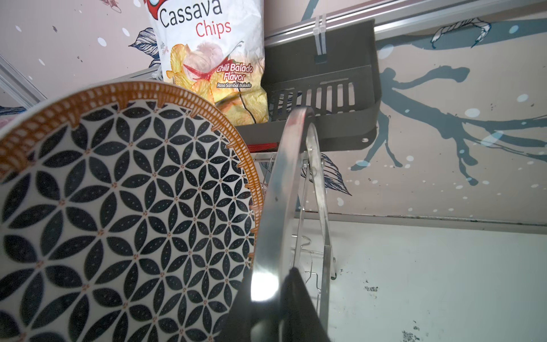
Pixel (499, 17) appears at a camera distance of 23 centimeters.
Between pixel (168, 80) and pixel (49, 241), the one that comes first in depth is pixel (49, 241).
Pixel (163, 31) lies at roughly 24 centimeters from the camera.
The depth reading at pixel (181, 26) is 23 centimeters.
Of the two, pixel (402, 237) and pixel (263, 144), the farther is pixel (402, 237).
